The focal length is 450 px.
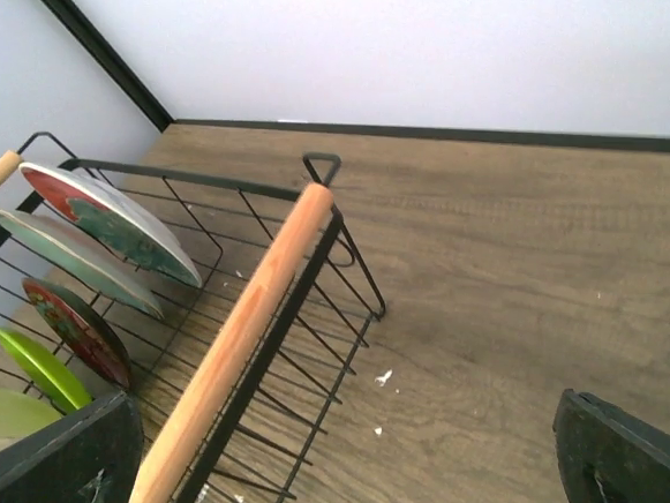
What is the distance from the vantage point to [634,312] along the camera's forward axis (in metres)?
0.340

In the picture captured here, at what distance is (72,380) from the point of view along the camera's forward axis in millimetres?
425

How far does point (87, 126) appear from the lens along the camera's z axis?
2.635 ft

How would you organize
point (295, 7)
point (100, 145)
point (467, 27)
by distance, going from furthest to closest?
point (100, 145)
point (295, 7)
point (467, 27)

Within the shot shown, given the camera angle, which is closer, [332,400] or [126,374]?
[332,400]

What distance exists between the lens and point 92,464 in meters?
0.077

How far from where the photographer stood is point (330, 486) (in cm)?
35.8

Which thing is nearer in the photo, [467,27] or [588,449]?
[588,449]

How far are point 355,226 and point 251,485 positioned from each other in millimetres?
279

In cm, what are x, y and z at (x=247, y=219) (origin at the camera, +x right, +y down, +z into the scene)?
(-11.5, -4.1, 59.5)

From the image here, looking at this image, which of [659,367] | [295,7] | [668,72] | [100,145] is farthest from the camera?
[100,145]

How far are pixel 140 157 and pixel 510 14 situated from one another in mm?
727

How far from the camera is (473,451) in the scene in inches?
13.02

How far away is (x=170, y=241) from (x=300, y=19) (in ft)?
0.990

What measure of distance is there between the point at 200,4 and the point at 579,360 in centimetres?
59.9

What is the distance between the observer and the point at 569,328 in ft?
1.159

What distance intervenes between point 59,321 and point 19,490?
0.502 meters

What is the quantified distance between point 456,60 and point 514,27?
7.1cm

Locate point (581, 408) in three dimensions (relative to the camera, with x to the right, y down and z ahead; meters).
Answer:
(0.046, 0.030, 0.083)

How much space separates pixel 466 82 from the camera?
49.2cm

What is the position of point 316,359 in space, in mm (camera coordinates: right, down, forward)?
(-17, 101, 419)

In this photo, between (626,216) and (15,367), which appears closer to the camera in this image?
(626,216)

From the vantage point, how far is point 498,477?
12.40 inches
